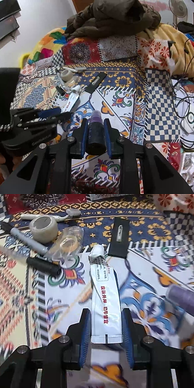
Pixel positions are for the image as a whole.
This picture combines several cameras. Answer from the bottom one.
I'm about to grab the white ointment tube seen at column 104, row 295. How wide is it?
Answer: Looks like 2.5 cm.
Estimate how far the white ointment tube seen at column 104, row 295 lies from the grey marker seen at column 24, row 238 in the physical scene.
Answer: About 13.6 cm.
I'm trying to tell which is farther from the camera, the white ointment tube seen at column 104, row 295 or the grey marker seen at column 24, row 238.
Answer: I'd go with the grey marker.
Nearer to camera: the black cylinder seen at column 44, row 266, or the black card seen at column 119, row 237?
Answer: The black cylinder is closer to the camera.
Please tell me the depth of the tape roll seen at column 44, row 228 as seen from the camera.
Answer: Estimated at 15.5 cm.
